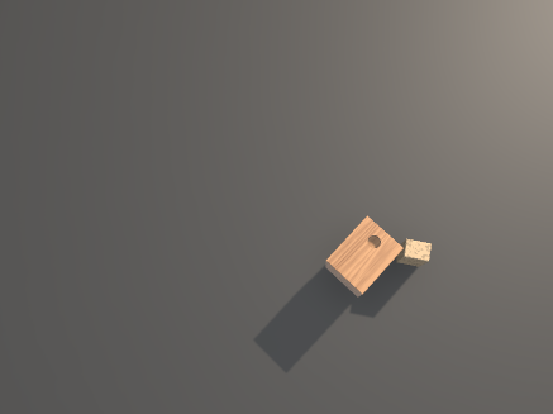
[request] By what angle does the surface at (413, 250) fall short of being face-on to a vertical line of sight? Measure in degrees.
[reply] about 2 deg
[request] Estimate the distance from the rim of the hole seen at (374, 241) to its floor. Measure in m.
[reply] about 0.006 meters
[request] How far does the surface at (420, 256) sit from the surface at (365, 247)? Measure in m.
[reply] about 0.062 meters
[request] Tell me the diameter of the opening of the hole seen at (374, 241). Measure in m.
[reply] about 0.013 meters
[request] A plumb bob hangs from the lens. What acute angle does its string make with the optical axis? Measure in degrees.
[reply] about 14 deg
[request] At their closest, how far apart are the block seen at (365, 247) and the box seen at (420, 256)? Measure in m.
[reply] about 0.004 meters
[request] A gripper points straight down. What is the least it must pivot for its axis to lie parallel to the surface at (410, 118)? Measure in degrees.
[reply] about 90 deg
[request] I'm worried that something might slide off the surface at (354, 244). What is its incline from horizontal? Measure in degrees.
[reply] about 0 deg
